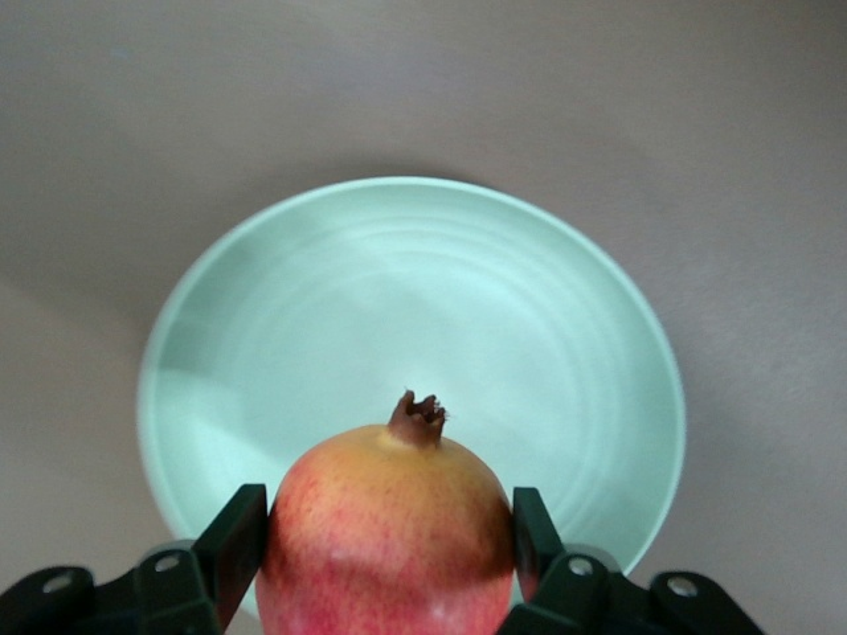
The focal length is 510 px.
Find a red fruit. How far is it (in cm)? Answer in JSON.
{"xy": [389, 532], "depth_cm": 12.4}
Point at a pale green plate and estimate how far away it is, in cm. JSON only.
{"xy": [360, 291], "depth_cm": 21.9}
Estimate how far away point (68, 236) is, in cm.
22.2
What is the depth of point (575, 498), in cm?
24.1
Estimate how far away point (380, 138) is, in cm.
20.6
